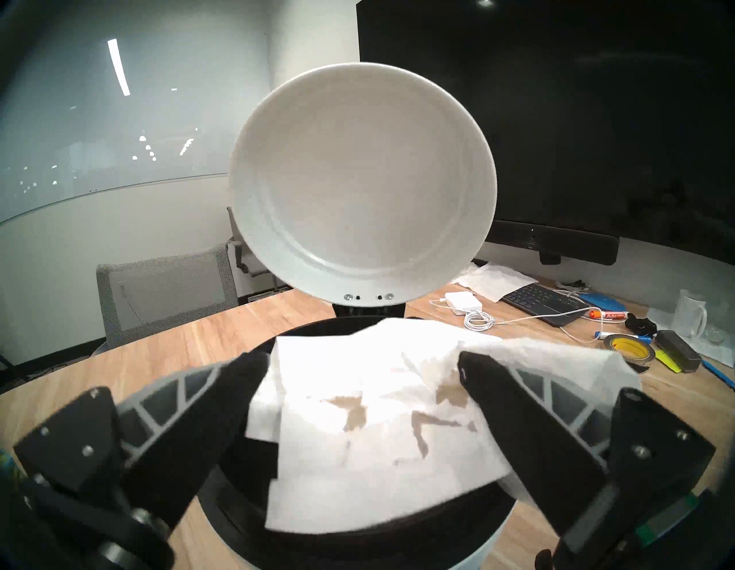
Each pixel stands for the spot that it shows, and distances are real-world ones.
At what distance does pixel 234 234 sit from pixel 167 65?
4.579ft

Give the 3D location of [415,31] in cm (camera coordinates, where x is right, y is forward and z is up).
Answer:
(17.5, 86.7, 90.4)

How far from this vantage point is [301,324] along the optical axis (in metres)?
0.719

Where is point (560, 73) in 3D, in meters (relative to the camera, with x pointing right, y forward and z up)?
(0.493, 0.580, 0.533)

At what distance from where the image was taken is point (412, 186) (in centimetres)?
19.4

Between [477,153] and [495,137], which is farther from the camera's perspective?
[495,137]

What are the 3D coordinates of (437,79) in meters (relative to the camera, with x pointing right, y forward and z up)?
(0.244, 0.869, 0.691)

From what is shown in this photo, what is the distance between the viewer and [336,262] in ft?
0.804

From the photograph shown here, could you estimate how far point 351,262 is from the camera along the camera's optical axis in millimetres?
245

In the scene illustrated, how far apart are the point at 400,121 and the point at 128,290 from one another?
3.412 feet

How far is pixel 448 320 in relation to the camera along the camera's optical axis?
2.273 feet

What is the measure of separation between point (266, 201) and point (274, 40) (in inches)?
103.44

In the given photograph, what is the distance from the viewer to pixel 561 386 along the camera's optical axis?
2.92 inches

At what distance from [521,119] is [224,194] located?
2.175 metres

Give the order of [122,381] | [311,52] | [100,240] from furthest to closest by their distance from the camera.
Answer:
1. [100,240]
2. [311,52]
3. [122,381]

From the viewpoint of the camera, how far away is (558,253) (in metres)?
0.721

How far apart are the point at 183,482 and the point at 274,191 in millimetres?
175

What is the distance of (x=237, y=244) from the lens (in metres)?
2.100

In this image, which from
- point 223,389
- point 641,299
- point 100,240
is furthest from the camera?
point 100,240

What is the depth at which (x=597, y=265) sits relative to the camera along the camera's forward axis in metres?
0.750

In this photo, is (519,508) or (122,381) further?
(122,381)

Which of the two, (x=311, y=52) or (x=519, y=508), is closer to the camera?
(x=519, y=508)

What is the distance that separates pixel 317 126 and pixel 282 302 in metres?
0.755
